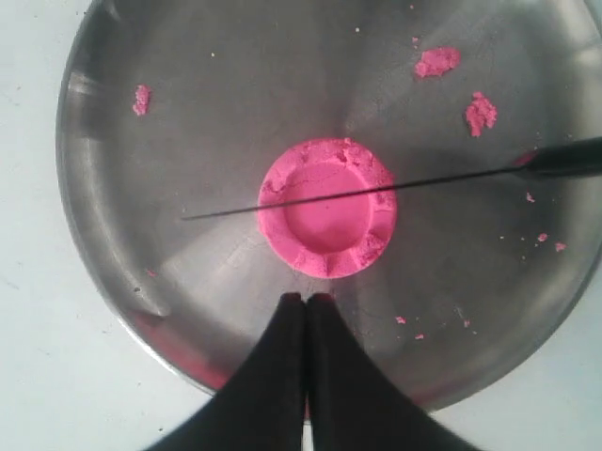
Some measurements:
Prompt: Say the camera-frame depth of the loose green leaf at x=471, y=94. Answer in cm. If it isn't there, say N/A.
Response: N/A

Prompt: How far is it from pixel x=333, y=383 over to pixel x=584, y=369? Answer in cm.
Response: Approx. 20 centimeters.

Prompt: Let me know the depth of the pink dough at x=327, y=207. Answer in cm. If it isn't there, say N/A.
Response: Approx. 20 centimeters.

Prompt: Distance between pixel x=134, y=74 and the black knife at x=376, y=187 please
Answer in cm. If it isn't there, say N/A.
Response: Approx. 13 centimeters.

